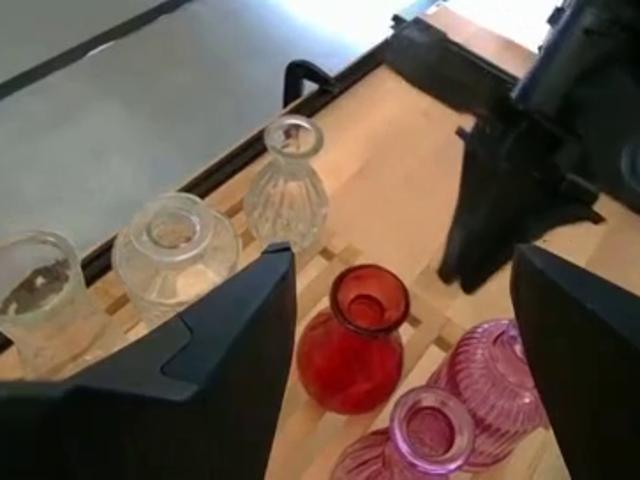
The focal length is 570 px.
Viewing the camera frame through a mirror by mistake, on which side of the gripper would the pink vase at x=480, y=373 seem to be, right or left?
Left

Measuring the gap starting at the gripper and ending at the pink vase at x=480, y=373, which direction would the ruler point, from the camera's view, left or right?
Right

Turn this photo upside down. Is the gripper then to the right or left of the small vase at x=284, y=203?
Left

